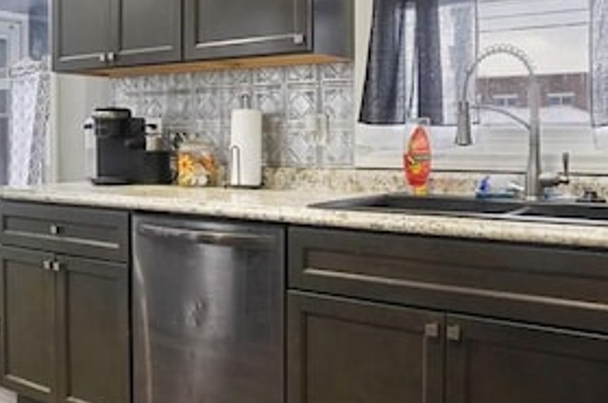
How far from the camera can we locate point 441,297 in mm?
1928

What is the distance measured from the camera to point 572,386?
1.79 metres

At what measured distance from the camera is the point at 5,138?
14.1 ft

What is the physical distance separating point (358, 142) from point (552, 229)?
112 cm

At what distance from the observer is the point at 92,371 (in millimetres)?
2705

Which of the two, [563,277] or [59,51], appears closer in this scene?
[563,277]

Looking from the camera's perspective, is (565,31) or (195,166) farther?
(195,166)

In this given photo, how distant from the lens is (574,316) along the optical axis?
5.81 feet

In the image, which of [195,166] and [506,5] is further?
[195,166]

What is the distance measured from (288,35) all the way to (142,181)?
1011 mm

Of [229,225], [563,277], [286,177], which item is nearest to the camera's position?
[563,277]

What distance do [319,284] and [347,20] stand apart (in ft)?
3.47

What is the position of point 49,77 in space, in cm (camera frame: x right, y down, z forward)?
(-133, -65, 379)

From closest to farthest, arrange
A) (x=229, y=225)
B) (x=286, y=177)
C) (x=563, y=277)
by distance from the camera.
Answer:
1. (x=563, y=277)
2. (x=229, y=225)
3. (x=286, y=177)

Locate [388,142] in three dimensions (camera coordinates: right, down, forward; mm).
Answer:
(299, -216, 2751)

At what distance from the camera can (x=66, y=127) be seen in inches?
149

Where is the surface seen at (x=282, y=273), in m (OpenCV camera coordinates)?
(-0.07, 0.20, 2.20)

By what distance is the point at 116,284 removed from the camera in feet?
8.52

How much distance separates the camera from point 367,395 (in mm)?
2078

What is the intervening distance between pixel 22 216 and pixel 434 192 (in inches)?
61.9

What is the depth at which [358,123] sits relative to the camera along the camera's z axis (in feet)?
9.12

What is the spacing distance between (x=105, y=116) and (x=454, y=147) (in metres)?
1.47

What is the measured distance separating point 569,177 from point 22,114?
9.10ft
